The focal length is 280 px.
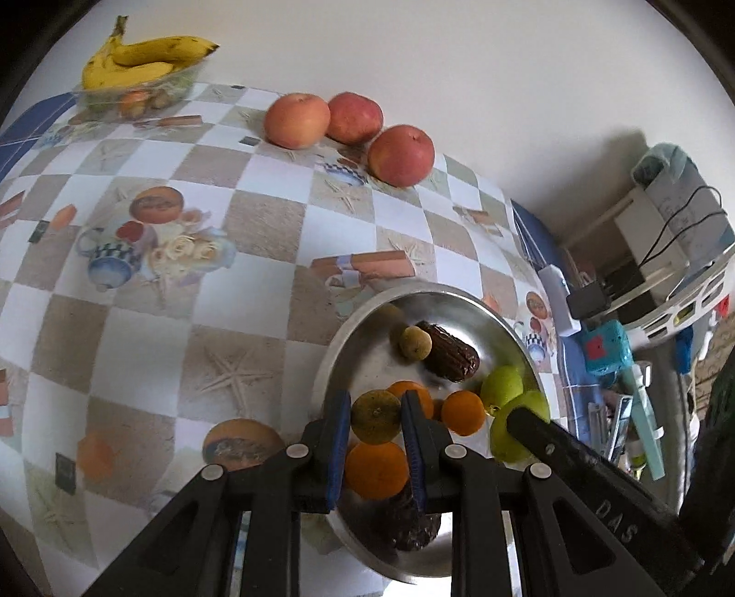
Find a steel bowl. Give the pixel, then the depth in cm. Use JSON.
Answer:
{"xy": [336, 349], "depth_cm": 15.6}

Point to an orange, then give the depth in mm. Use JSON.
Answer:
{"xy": [377, 471], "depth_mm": 141}

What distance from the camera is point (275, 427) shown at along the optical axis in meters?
0.153

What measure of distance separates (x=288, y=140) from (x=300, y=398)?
0.804 feet

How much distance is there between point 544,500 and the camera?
0.052 meters

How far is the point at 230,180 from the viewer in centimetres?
19.8

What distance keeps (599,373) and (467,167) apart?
1.396 feet

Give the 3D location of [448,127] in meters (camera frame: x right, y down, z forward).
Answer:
(0.122, -0.312, 0.361)

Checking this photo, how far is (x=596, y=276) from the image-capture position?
1.608 ft

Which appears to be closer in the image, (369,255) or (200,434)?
(200,434)

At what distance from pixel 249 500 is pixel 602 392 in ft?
1.852

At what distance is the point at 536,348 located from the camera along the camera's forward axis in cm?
30.5

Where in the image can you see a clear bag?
(138,94)

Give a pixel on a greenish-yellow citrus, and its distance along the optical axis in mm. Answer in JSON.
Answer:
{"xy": [375, 416], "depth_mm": 120}

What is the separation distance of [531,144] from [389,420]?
51.8 centimetres

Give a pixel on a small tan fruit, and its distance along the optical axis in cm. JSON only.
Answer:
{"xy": [415, 342], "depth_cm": 20.5}

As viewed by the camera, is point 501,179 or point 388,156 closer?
point 388,156

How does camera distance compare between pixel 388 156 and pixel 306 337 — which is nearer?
pixel 306 337

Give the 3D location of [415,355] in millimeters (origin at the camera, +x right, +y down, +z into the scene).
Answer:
(32, 24, 207)

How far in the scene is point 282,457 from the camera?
0.241ft

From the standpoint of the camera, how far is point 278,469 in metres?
0.068

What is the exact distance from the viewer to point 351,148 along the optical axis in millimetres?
306
